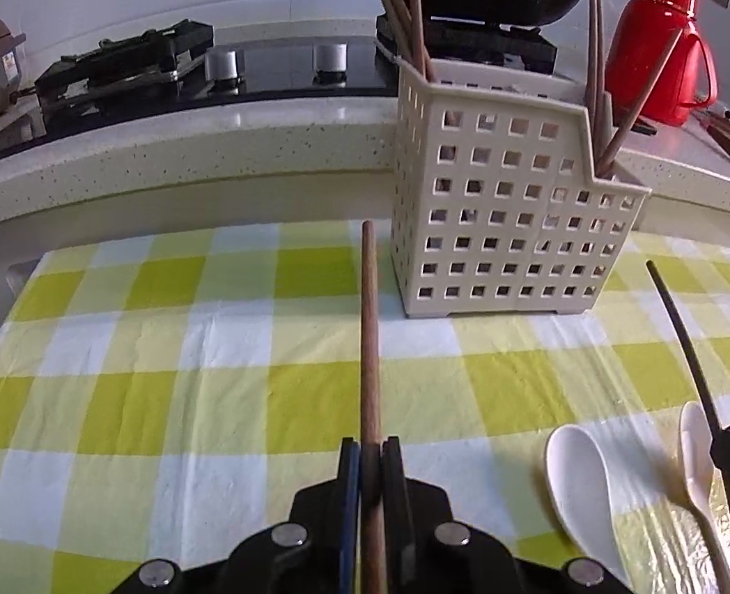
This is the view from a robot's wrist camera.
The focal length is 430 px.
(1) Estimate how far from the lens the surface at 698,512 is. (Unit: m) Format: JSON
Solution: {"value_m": 0.165}
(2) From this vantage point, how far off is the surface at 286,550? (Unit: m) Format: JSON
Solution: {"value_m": 0.069}
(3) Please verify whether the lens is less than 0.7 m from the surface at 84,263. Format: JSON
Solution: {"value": true}
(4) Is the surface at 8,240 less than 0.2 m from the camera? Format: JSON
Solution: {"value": false}
